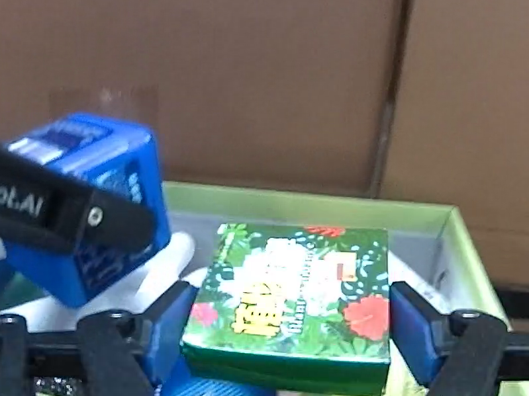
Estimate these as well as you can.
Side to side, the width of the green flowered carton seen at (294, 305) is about 48 millimeters.
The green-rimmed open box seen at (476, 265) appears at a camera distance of 219 millimeters.
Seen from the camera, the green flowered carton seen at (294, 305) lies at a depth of 119 millimeters.
